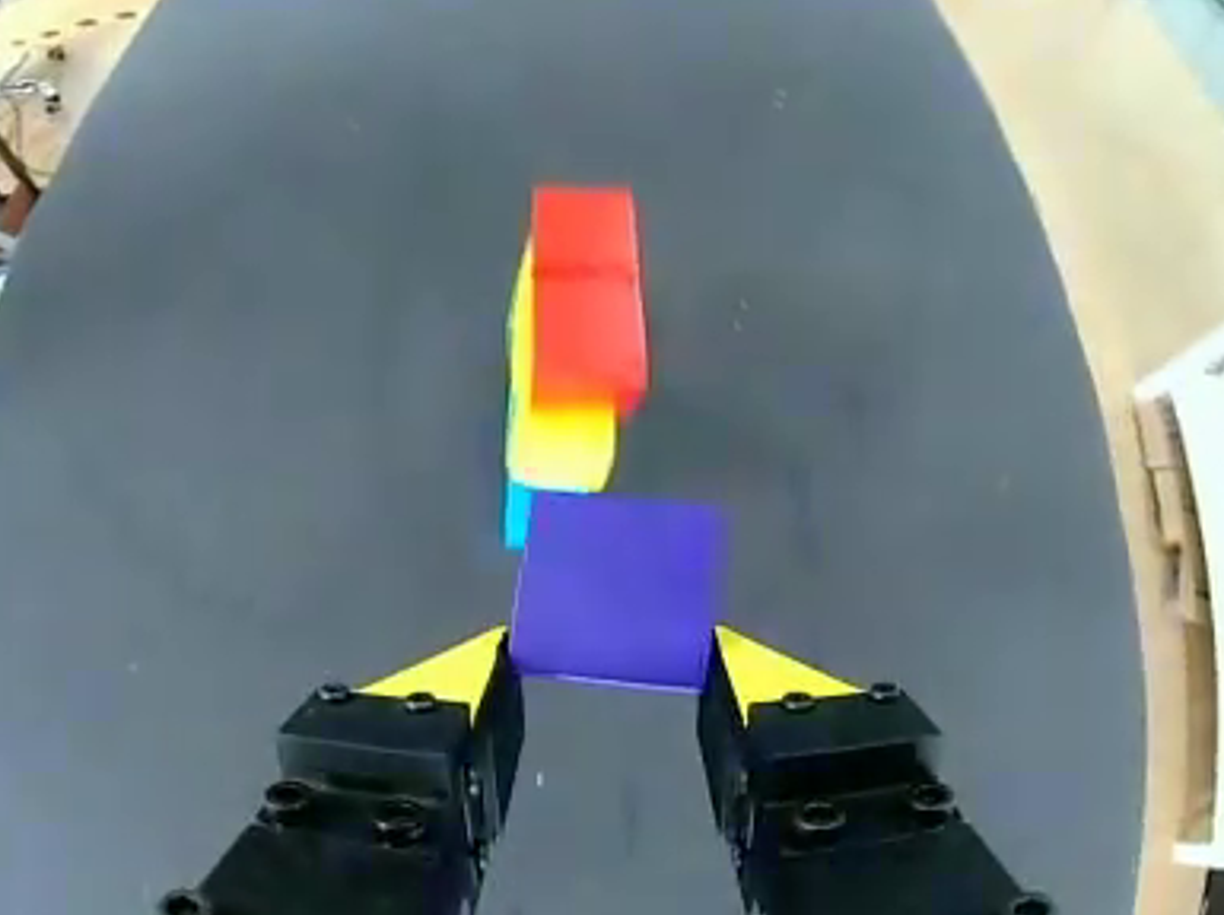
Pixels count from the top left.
Operator: To grasp the purple cube at 612,592, what opening width is needed? Give it in cm. No need to be exact.
Robot: 3
Operator: Estimate how far from the lens the purple cube at 612,592 is. Give it in cm. No need to be exact.
Robot: 10
